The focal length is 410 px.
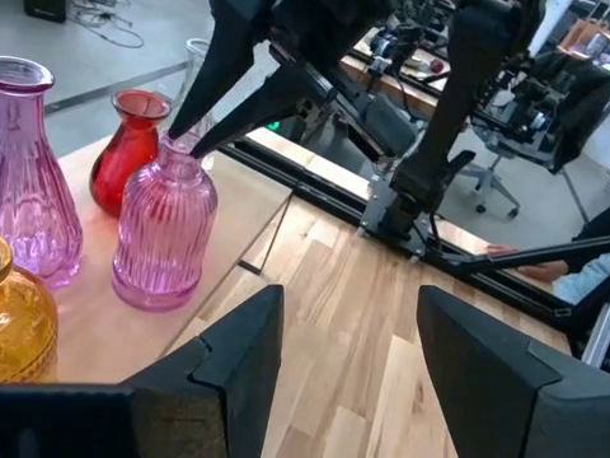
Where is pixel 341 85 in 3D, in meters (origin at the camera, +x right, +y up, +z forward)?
(0.020, 0.078, 0.226)

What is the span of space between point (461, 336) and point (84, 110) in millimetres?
2571

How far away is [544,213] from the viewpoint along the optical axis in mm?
3315

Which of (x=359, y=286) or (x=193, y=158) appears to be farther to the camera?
(x=359, y=286)

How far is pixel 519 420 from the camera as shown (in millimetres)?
63

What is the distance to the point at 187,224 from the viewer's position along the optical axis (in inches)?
10.67

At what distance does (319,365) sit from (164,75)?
2.85 metres

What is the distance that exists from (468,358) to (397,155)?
0.16 m

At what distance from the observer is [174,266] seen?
0.29 meters

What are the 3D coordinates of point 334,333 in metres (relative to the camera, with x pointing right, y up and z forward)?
(0.040, -0.139, 0.542)

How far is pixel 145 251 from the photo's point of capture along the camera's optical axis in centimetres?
27.3

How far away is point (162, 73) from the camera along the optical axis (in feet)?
9.52

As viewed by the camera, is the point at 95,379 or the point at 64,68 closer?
the point at 95,379

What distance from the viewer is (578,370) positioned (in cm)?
6.1

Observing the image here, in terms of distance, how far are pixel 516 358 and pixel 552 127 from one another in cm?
342.1

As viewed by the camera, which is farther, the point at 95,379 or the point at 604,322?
the point at 604,322

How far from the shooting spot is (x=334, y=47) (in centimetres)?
22.2

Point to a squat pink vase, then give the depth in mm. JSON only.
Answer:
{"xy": [165, 223], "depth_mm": 263}

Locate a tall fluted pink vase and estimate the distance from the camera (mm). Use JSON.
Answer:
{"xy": [23, 166], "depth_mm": 243}
